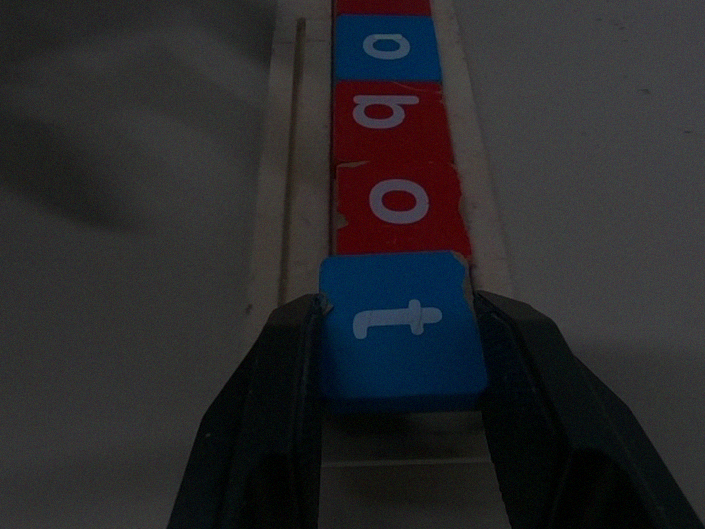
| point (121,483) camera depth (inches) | 4 |
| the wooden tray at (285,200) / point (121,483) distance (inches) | 3 |
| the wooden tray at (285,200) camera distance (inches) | 5 |
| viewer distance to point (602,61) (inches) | 6 |
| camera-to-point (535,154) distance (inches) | 5 |
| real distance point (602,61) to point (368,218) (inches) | 4 |
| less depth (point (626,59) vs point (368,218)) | point (368,218) |
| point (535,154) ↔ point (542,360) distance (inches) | 3 |
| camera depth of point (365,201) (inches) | 4 |
